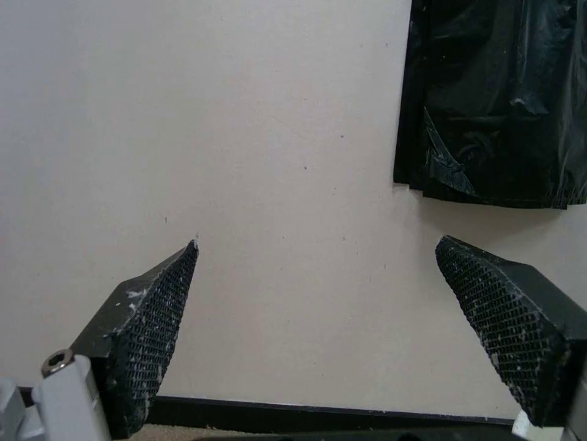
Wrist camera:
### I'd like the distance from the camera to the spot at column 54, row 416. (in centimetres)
The camera is 6.5 cm from the spot at column 54, row 416.

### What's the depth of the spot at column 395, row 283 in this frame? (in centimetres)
That's 54.6 cm.

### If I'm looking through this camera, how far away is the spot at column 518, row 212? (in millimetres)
About 503 mm from the camera.

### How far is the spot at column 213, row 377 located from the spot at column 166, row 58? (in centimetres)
approx 46.4 cm

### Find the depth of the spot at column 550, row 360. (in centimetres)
It's roughly 7.2 cm from the lens.

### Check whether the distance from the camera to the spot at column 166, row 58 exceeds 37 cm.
yes

